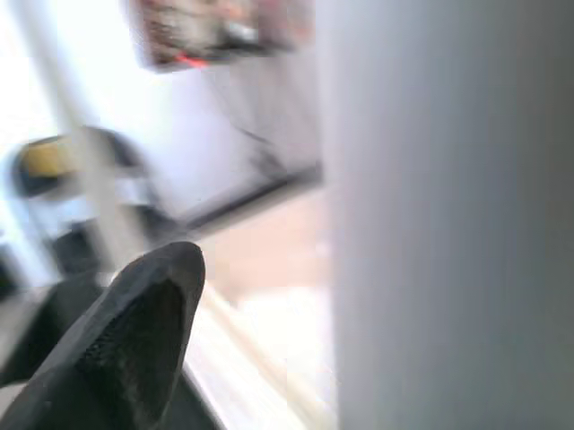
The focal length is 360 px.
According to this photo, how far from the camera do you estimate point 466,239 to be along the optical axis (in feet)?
0.202

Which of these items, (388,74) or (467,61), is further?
(388,74)

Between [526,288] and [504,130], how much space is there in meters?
0.025

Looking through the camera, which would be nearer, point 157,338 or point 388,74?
point 157,338

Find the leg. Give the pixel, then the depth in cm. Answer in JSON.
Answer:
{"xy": [449, 215], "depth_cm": 6.3}

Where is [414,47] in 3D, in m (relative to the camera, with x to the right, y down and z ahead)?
(0.034, -0.044, 0.097)

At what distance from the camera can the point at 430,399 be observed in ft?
0.242

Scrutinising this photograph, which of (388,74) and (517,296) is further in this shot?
(388,74)

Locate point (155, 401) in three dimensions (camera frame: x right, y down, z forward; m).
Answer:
(-0.024, 0.036, 0.067)

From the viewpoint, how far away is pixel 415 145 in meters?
0.099

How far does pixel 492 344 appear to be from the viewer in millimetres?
61

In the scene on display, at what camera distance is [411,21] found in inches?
3.90

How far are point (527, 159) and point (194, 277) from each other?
68 mm

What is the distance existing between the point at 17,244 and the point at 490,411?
38.02 inches

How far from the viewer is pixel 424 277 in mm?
68

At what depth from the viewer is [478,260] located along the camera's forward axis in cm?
6.0

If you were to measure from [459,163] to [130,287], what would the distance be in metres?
0.065

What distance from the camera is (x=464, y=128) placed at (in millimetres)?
60
